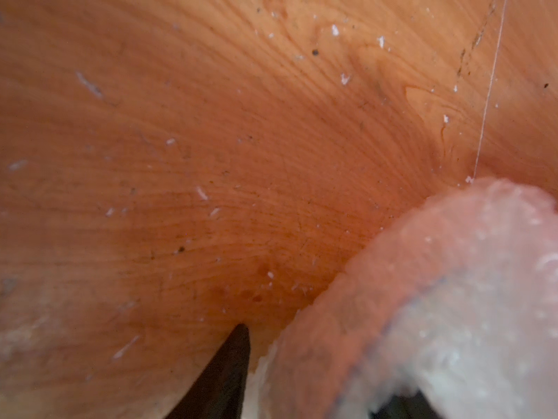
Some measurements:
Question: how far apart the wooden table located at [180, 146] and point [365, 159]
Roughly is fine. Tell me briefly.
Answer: Around 82 millimeters.

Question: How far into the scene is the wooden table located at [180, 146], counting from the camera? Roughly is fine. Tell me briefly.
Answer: 79 millimeters or so.

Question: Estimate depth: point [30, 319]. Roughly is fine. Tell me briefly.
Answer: About 71 millimeters.

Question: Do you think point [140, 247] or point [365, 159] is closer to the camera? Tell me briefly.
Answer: Going with point [140, 247].

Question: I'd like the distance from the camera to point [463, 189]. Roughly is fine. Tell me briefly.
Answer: The camera is 150 millimeters from point [463, 189].

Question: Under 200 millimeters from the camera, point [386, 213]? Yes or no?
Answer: Yes

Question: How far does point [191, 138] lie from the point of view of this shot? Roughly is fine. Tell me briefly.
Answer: 80 millimeters, roughly.

